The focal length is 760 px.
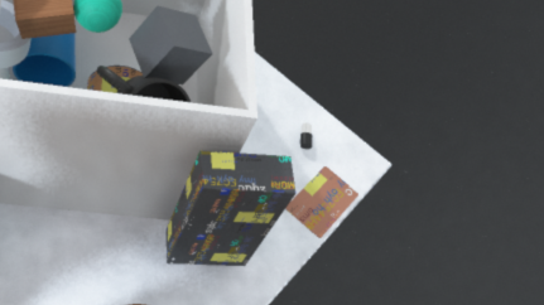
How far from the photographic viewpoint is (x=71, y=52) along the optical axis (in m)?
0.846

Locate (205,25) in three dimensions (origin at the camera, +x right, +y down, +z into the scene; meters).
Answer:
(-0.084, -0.159, 0.940)

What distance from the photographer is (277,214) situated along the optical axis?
28.88 inches

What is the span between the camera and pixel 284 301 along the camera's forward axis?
1.667 m

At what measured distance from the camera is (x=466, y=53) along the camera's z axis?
223.6 cm

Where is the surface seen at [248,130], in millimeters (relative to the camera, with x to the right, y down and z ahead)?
(-22, -20, 690)

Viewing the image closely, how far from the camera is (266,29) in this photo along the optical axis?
2061 mm

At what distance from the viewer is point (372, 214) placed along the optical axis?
1853 millimetres

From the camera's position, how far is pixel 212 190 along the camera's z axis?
67.7 centimetres

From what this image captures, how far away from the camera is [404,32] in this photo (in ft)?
7.248

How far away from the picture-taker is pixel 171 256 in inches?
31.40
